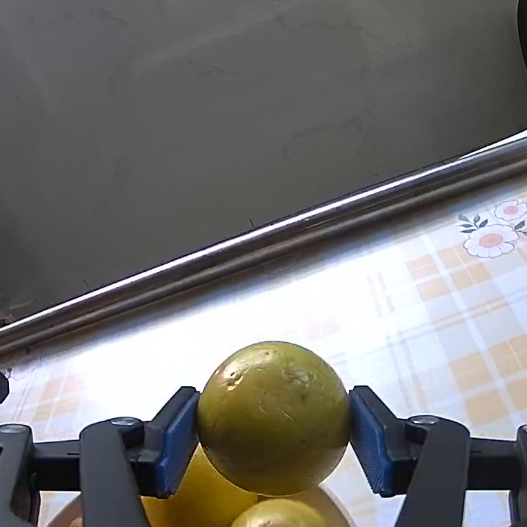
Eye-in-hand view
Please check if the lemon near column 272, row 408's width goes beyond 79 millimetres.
nope
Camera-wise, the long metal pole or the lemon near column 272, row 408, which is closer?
The closer one is the lemon.
